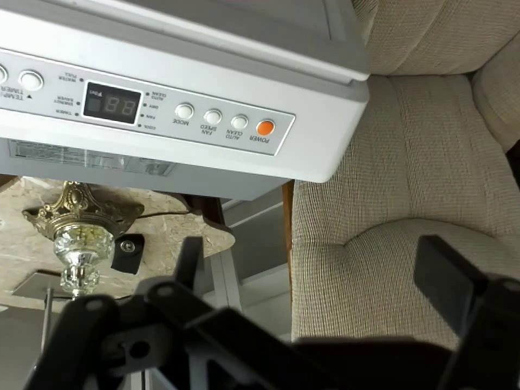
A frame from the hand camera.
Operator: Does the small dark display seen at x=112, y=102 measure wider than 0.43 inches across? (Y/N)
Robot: Y
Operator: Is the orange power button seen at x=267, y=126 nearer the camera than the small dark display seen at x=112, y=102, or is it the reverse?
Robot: the small dark display
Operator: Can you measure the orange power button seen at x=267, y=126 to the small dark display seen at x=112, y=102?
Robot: 5.3 inches
